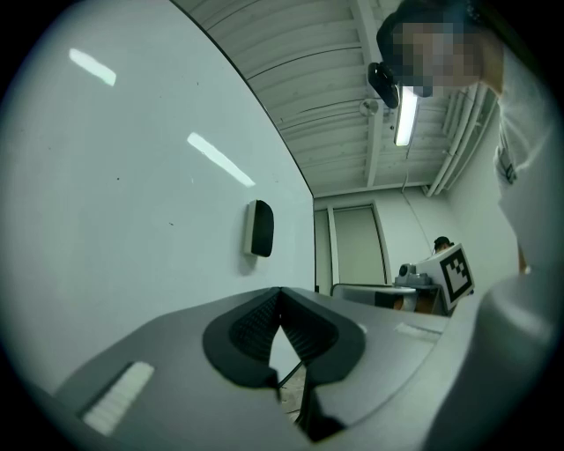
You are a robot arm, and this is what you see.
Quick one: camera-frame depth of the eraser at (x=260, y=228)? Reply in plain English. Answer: The image puts the eraser at (x=260, y=228) at a depth of 0.251 meters.
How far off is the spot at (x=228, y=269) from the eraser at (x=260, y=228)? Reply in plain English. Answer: The Euclidean distance from the eraser at (x=260, y=228) to the spot at (x=228, y=269) measures 0.095 meters.
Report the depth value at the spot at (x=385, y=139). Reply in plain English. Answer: The camera sees the spot at (x=385, y=139) at a depth of 1.277 meters.
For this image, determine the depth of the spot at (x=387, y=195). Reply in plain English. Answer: The range from the camera to the spot at (x=387, y=195) is 1.835 meters.
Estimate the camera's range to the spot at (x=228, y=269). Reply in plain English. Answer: Seen from the camera, the spot at (x=228, y=269) lies at a depth of 0.198 meters.
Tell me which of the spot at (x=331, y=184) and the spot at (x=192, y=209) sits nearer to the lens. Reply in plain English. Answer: Of the spot at (x=331, y=184) and the spot at (x=192, y=209), the one in front from the camera's view is the spot at (x=192, y=209).
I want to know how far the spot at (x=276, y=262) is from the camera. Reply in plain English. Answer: In camera coordinates, the spot at (x=276, y=262) has a depth of 0.326 meters.
